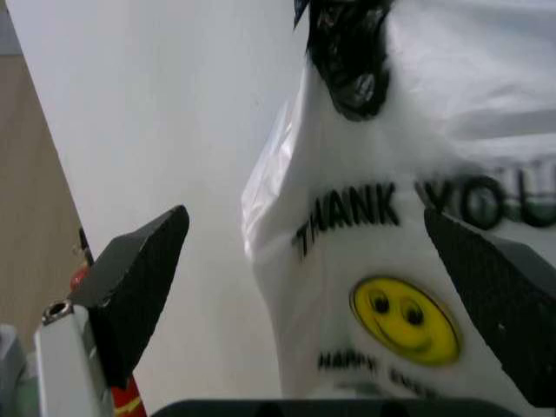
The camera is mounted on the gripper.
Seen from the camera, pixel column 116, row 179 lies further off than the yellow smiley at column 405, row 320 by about 0.31 metres.
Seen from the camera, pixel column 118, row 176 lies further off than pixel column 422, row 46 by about 0.36 metres.
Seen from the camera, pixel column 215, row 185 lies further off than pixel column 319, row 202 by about 0.12 metres.
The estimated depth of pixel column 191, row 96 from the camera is 0.40 metres.
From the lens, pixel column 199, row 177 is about 0.44 metres away.
